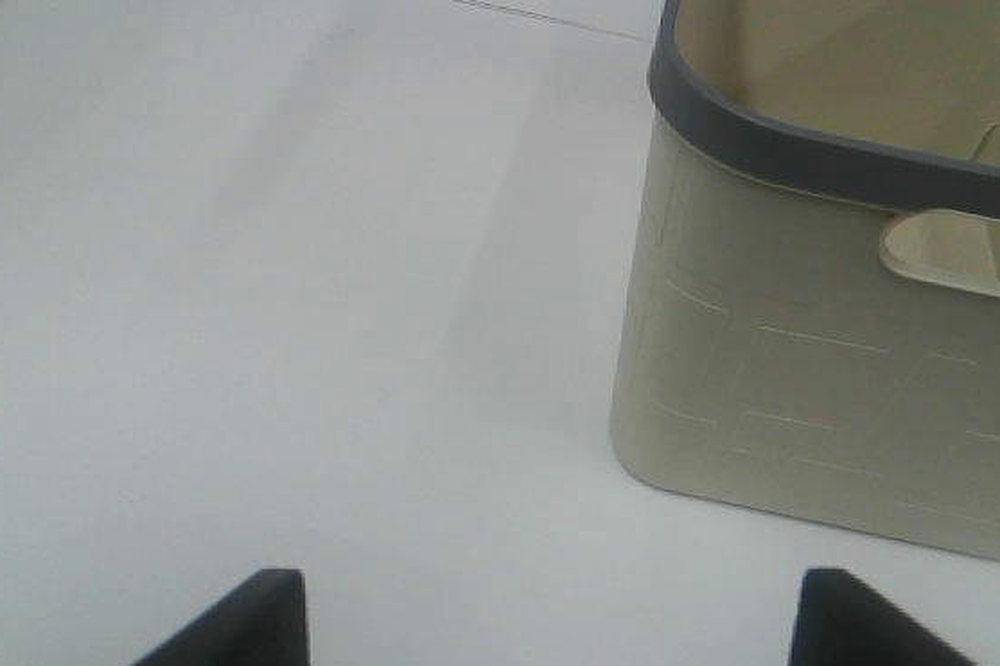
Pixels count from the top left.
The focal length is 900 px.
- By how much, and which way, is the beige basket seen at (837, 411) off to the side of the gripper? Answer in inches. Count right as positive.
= +4.6
